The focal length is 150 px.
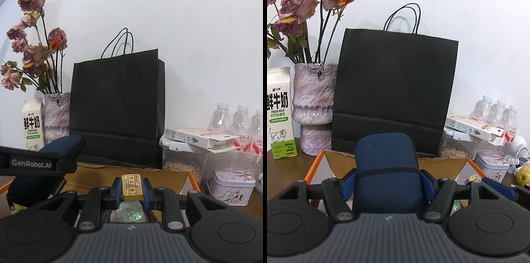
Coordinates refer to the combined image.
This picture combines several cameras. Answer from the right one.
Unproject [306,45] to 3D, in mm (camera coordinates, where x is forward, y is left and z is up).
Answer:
(247, 197, 191)

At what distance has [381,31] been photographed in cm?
27.1

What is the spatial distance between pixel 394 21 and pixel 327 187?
436 mm

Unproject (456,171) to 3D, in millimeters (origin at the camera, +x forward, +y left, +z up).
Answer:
(340, -142, -98)

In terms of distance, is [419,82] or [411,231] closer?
[411,231]

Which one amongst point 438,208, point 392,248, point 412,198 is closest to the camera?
point 392,248

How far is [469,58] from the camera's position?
1.239 feet

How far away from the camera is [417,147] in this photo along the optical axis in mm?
346

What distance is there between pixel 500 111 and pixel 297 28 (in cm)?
59.4

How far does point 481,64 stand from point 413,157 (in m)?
0.406

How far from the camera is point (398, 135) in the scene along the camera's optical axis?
17.8 centimetres

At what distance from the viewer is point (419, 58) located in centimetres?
28.4

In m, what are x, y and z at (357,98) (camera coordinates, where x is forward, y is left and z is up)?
(0.313, 0.088, 0.071)

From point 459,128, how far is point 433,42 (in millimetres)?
203

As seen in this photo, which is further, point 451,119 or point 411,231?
point 451,119

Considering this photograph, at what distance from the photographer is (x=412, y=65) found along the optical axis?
29.0cm

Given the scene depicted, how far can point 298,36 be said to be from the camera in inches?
8.22

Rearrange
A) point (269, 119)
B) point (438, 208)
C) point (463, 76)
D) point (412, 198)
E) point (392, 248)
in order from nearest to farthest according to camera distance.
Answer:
1. point (392, 248)
2. point (438, 208)
3. point (412, 198)
4. point (269, 119)
5. point (463, 76)

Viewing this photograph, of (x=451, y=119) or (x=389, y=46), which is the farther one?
(x=451, y=119)

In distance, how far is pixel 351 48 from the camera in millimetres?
279

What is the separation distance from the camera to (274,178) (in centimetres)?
23.7

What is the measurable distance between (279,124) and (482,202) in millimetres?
402

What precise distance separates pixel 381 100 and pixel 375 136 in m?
0.158
